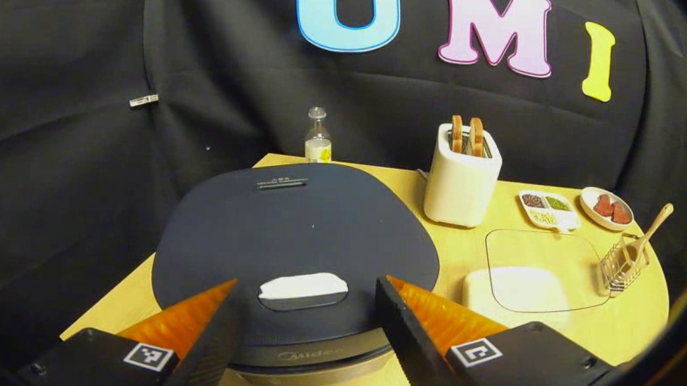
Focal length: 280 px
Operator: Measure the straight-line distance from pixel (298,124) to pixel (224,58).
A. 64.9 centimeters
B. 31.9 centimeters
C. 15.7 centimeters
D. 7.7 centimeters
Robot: B
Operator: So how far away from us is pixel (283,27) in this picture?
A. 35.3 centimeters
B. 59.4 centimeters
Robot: B
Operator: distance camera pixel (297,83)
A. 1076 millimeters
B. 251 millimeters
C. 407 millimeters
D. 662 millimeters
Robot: D
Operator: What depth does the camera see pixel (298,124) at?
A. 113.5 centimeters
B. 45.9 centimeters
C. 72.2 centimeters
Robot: C
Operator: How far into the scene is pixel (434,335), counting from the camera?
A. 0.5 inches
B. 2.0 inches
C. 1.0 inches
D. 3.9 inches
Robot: D
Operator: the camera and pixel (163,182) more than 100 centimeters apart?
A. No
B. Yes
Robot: A
